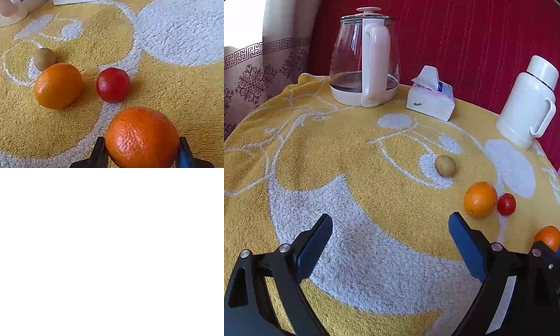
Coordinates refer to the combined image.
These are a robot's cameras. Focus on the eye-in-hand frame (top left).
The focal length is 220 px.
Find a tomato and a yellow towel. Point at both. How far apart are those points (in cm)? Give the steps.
Tomato: at (113, 85), depth ≈ 17.2 cm
Yellow towel: at (214, 105), depth ≈ 16.3 cm
Gap across the image ≈ 8.0 cm
Depth gap = 17.2 - 16.3 = 0.9 cm
Straight-line distance = √(gap across the image² + depth gap²) = √(8.0² + 0.9²) = 8.1 cm
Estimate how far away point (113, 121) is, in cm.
11.3
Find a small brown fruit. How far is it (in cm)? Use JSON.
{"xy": [44, 58], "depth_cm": 21.8}
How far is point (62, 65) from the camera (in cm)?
18.0
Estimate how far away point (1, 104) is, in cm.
21.1
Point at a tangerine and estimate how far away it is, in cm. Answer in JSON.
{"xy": [142, 142], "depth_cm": 10.0}
